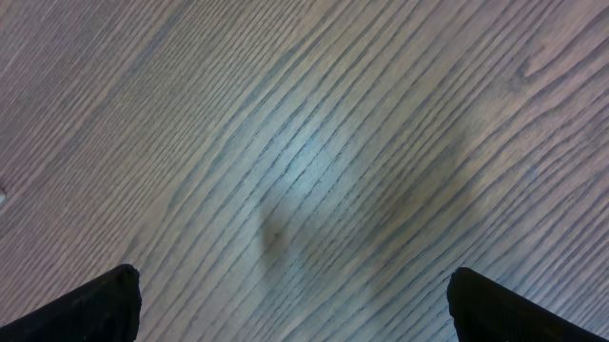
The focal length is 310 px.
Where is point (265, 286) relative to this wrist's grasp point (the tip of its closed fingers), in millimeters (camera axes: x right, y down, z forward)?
(-24, 41, 106)

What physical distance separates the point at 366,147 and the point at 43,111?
0.795ft

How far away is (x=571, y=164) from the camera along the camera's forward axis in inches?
6.86

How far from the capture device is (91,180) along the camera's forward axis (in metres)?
0.224

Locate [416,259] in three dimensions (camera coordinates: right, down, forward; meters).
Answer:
(0.069, 0.055, 0.186)

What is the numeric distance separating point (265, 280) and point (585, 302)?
0.606 feet

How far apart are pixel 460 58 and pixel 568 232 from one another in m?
0.118

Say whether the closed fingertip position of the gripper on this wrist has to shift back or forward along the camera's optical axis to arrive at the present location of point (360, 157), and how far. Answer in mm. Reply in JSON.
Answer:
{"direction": "forward", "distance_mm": 98}

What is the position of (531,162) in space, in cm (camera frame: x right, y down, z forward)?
(13.3, -0.4, 17.7)

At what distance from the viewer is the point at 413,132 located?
0.618ft

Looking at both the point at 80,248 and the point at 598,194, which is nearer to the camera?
the point at 598,194

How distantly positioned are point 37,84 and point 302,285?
24.9cm

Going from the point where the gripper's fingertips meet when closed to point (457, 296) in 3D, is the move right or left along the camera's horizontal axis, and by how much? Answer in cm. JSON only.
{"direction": "right", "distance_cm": 4.7}

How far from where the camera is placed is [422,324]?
0.606 feet

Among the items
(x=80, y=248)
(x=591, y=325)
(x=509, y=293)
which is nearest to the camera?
(x=509, y=293)

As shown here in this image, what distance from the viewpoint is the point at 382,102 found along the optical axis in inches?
7.54

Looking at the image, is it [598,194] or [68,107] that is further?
[68,107]

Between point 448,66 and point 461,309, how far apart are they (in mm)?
148

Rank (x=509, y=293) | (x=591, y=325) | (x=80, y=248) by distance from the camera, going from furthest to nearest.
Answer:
(x=80, y=248), (x=591, y=325), (x=509, y=293)

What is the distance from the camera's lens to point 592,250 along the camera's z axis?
0.171 metres

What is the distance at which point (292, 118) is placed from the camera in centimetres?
20.0

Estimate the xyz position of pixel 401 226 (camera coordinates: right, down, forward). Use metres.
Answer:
(0.061, 0.035, 0.188)

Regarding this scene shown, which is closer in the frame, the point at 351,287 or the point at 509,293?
the point at 509,293

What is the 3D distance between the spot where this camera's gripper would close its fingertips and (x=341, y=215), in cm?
10.2

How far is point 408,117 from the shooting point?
18.9 cm

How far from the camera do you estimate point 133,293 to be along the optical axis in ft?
0.299
